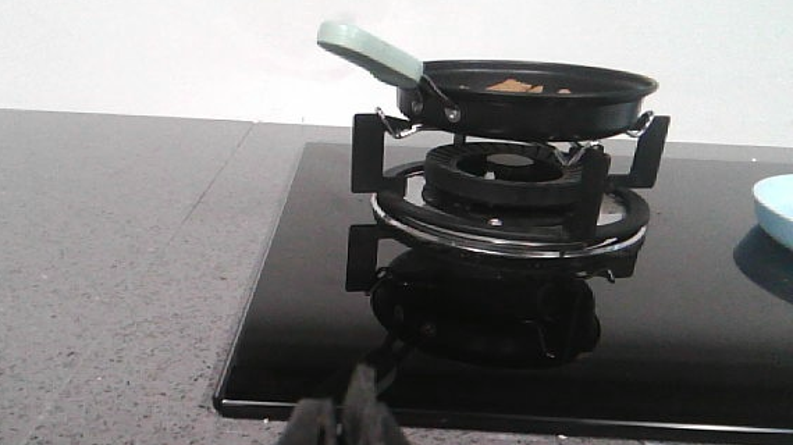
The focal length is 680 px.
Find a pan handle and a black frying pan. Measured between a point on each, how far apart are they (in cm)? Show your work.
Pan handle: pixel (398, 68), depth ≈ 34.6 cm
Black frying pan: pixel (585, 103), depth ≈ 36.0 cm
Gap in the image plane ≈ 10.0 cm
Depth gap = 36.0 - 34.6 = 1.4 cm
Straight-line distance = sqrt(gap in the image plane^2 + depth gap^2) = sqrt(10.0^2 + 1.4^2) = 10.1 cm
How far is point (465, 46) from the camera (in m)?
0.672
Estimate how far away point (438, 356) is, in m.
0.287
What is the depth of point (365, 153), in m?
0.427
